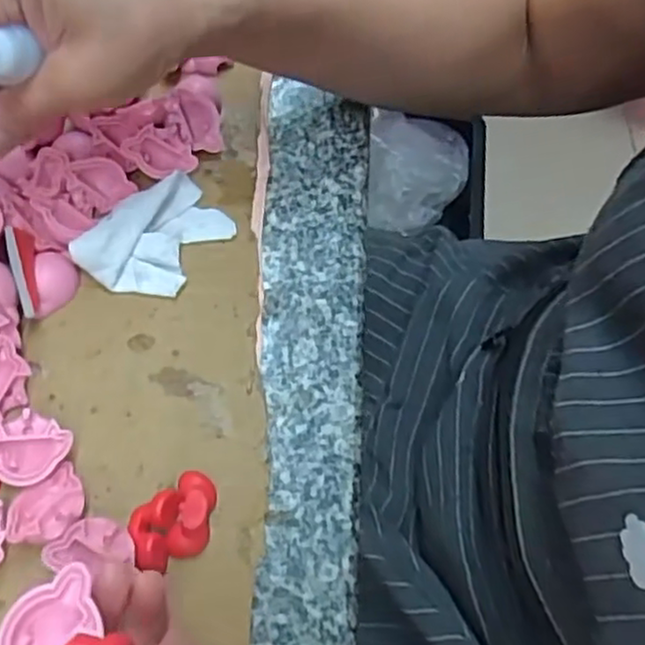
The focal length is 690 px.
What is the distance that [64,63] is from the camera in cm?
24.2

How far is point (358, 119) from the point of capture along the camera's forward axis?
38.9cm

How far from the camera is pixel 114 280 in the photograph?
31.5cm

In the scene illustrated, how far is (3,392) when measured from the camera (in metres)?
0.28

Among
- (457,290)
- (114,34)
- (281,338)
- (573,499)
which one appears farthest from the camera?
(457,290)

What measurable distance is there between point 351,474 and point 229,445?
52 mm

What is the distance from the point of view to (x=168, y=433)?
0.974ft

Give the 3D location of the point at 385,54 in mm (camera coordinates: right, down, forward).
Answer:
(29, -133, 336)

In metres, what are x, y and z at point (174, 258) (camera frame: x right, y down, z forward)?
(-0.072, -0.031, 0.324)

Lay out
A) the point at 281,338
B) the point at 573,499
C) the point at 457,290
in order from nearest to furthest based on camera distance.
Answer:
the point at 573,499
the point at 281,338
the point at 457,290

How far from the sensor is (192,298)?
12.74 inches

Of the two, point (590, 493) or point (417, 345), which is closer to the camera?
point (590, 493)

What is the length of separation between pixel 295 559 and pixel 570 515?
101 mm

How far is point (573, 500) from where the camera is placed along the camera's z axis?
0.27 metres

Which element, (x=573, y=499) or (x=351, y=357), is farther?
(x=351, y=357)

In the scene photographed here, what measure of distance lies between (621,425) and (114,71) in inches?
8.80

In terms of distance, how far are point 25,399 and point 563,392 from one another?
0.22 meters

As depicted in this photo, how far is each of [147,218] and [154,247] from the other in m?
0.01

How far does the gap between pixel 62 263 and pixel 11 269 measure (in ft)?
0.08

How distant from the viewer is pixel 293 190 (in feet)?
1.19

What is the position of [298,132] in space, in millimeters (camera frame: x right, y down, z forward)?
(-15, -107, 380)

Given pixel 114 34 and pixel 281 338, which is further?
pixel 281 338

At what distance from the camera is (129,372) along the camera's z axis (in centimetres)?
30.6
